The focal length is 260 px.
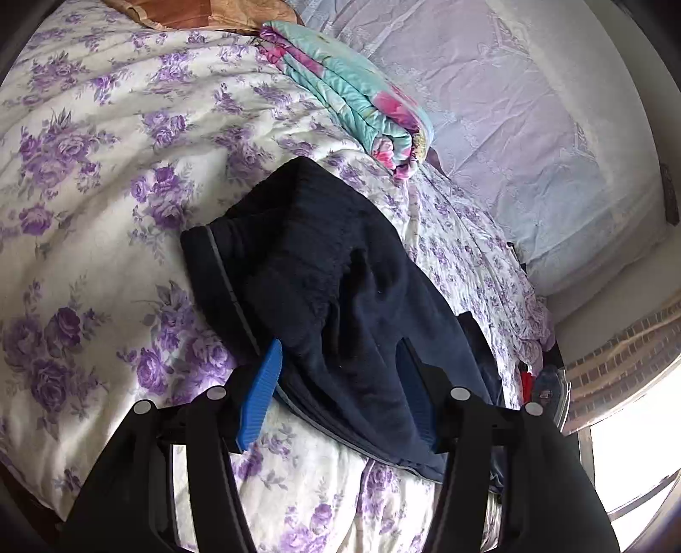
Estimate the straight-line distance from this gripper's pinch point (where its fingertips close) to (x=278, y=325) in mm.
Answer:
34

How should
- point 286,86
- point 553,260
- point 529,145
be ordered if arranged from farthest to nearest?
point 553,260 > point 529,145 > point 286,86

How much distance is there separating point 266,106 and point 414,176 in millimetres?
481

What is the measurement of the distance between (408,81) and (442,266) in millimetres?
616

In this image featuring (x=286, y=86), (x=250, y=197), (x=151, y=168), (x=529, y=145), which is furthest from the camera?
(x=529, y=145)

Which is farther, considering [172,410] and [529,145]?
[529,145]

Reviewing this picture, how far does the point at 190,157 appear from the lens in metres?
0.142

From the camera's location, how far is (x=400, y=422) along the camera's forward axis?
0.137 metres

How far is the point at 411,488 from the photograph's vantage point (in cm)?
16.6

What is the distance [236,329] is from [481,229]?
0.829m

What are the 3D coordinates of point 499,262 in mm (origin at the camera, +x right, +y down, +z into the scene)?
(542, -58, 760)

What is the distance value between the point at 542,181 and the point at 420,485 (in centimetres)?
94.1

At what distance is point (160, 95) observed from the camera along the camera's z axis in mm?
143

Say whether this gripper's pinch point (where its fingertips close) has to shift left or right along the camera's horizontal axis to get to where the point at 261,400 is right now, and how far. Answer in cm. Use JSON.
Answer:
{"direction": "left", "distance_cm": 2.7}

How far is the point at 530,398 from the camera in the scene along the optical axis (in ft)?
1.831

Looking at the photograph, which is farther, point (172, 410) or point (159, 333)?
point (159, 333)

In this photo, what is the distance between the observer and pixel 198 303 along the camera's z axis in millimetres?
115

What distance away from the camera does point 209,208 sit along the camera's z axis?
0.484 feet

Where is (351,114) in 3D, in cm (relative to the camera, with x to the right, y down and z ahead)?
(2.4, -29.8, 40.6)

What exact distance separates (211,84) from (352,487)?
1.204ft

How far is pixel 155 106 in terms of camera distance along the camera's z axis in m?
0.134

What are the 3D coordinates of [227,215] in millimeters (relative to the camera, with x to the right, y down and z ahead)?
(-72, -41, 155)

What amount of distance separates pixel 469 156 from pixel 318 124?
24.77 inches

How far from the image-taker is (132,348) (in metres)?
0.081

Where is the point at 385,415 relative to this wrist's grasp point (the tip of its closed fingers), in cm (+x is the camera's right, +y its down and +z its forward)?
(2.7, 4.4, 0.4)

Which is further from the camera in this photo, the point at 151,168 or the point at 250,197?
the point at 250,197

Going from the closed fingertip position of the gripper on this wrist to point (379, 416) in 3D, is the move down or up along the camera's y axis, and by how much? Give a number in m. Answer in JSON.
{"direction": "down", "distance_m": 0.043}
